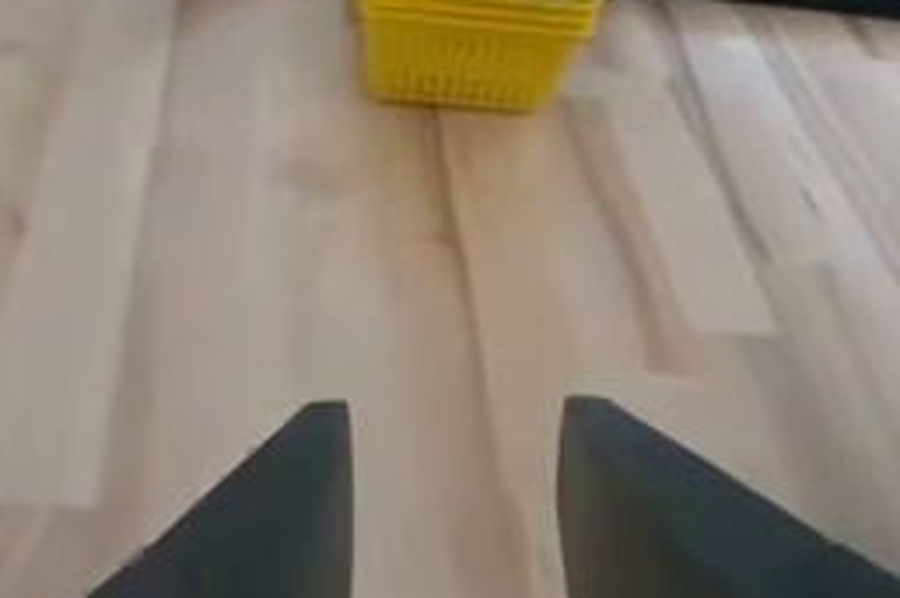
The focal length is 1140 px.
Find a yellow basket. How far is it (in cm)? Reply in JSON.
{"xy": [464, 50], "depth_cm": 55.4}
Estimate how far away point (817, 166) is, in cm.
59.5
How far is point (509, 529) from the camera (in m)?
0.390
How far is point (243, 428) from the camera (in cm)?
40.7
